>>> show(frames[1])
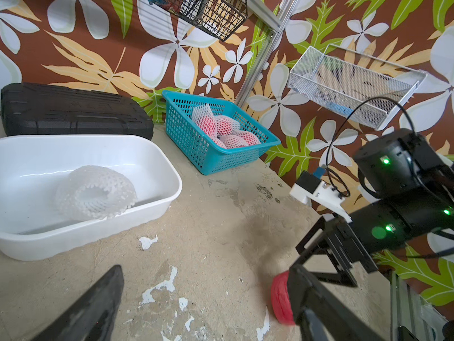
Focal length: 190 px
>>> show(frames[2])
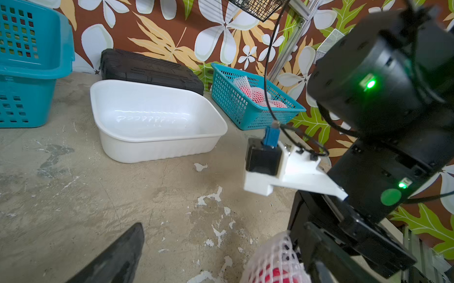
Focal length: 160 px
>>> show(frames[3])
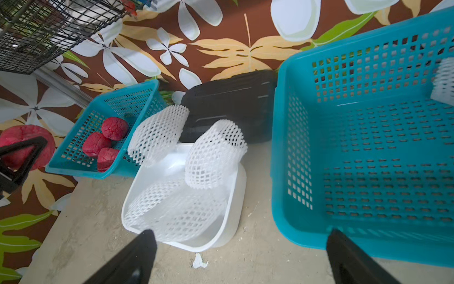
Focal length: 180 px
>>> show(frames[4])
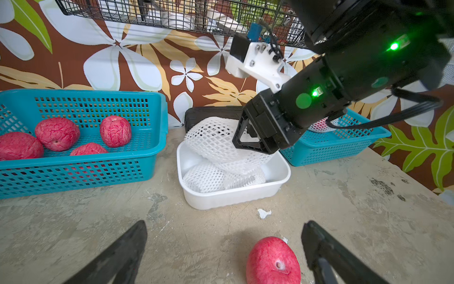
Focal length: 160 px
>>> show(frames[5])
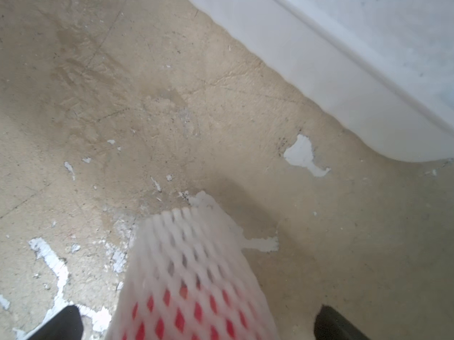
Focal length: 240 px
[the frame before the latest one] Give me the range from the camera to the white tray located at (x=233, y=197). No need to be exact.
It's roughly 12 inches from the lens.
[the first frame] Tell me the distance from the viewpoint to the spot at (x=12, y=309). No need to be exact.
Looks like 7 inches.
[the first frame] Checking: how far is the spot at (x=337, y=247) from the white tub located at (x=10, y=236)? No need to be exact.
Somewhere around 14 inches.
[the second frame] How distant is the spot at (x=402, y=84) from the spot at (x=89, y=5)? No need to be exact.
Around 21 inches, point to point.
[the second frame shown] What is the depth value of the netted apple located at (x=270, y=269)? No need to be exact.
Depth: 7 inches.
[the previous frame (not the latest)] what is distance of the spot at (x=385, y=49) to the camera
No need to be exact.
It's roughly 5 inches from the lens.
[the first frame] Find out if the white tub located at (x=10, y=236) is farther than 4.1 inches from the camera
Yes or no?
Yes.
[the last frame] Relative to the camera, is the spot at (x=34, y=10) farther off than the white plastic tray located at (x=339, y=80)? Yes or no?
Yes.
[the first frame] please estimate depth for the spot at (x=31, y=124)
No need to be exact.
I'd estimate 10 inches.
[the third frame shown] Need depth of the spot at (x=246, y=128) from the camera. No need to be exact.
It's roughly 13 inches from the lens.
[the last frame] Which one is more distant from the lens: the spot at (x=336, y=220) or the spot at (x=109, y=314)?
The spot at (x=336, y=220) lies farther out.
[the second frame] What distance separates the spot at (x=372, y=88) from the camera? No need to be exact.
About 4 inches.
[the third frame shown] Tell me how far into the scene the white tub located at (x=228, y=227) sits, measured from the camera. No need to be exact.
11 inches from the camera.
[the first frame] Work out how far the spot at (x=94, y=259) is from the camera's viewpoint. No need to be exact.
Depth: 9 inches.
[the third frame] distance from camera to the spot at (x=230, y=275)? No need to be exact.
Somewhere near 11 inches.
